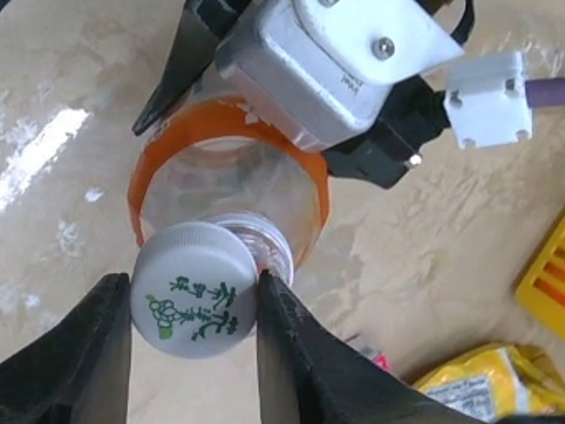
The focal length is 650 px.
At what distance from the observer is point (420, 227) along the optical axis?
19.54 inches

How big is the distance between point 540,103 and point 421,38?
34 millimetres

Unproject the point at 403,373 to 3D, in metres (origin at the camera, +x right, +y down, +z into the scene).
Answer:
(0.095, 0.129, 0.536)

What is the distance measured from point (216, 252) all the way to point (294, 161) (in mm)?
55

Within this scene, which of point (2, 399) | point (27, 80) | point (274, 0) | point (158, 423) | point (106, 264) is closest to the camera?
point (2, 399)

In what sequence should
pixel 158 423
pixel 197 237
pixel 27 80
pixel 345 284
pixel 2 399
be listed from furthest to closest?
pixel 345 284 → pixel 158 423 → pixel 27 80 → pixel 197 237 → pixel 2 399

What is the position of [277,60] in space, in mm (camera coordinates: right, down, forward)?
(-2, -37, 162)

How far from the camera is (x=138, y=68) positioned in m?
0.374

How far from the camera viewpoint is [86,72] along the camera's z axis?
0.362 metres

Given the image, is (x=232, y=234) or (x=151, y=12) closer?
(x=232, y=234)

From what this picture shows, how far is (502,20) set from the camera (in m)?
0.470

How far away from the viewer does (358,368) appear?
9.3 centimetres

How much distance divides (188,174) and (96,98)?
0.695ft

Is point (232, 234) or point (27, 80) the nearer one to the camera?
point (232, 234)

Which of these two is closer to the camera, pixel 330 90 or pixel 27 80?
pixel 330 90

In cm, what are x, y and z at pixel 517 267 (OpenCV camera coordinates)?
(18.7, 4.5, 55.0)

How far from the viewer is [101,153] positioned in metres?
0.379

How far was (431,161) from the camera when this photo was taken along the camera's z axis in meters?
0.482

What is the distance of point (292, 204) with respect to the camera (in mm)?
185

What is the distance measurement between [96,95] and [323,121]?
0.234 meters

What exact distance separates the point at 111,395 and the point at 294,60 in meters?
0.093

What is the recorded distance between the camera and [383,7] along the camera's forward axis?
0.174m
